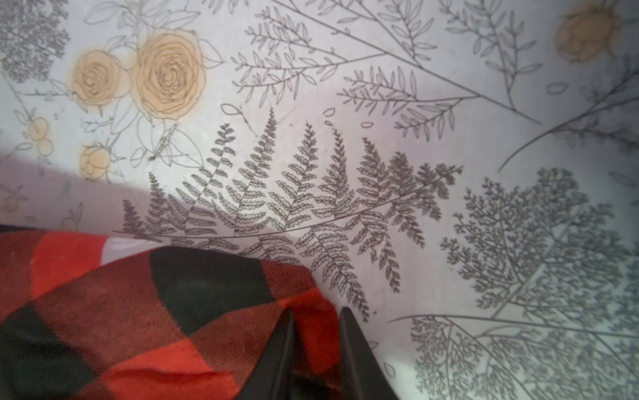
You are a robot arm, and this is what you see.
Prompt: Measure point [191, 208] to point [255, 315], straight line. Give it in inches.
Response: Around 2.2 inches, point to point.

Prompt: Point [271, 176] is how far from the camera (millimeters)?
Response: It's 102 millimeters away.

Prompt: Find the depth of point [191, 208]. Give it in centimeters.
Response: Around 10.8 centimeters.

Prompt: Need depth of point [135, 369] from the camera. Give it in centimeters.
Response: 9.3 centimeters from the camera.

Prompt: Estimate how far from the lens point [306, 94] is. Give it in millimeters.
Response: 99 millimeters from the camera.

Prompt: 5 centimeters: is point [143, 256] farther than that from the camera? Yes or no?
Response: Yes

